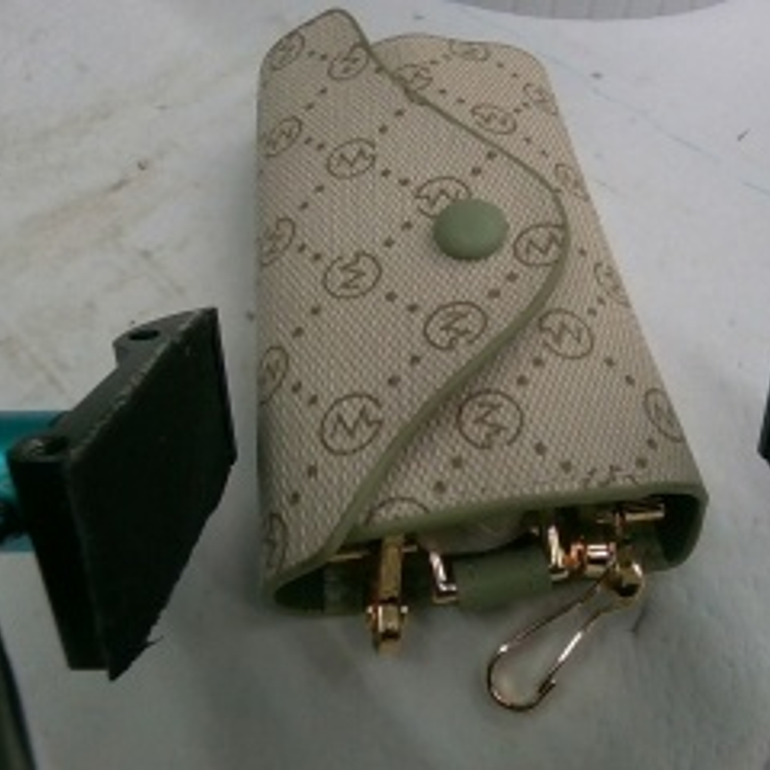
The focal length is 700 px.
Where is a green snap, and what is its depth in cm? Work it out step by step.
Position in the image: (470, 235)
Opposite edges: (434, 231), (508, 231)
Apparent size = 508 - 434 = 74 px
Actual size: about 1.0 cm
Depth = focal length * actual size / apparent size = 700 * 1.0 / 74 = 9.5 cm
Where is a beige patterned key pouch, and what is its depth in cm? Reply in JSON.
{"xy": [470, 357], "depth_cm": 8.7}
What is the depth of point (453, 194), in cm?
10.2
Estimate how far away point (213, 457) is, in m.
0.09
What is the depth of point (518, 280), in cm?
9.3
